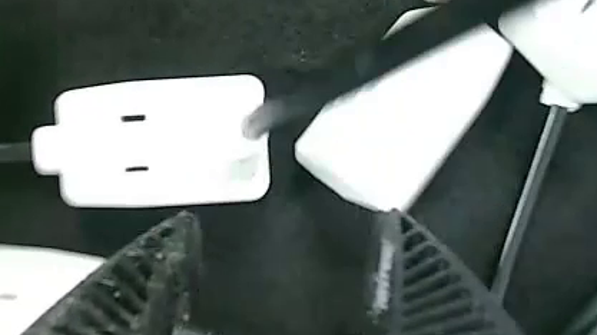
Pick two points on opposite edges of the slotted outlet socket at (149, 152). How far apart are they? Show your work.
True size ≈ 3.0 cm
Opposite edges: (146, 81), (153, 207)
Size in the image = √((153 − 146)² + (207 − 81)²) = 126 px
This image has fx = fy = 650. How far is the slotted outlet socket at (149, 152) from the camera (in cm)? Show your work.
Depth = focal length × true size / size in the image = 650 × 3.0 / 126 = 15.5 cm
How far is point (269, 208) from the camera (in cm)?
17.2
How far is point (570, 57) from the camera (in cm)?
14.1
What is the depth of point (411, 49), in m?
0.14
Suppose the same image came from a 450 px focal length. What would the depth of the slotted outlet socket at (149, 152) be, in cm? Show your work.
Depth = focal length × true size / size in the image = 450 × 3.0 / 126 = 10.7 cm
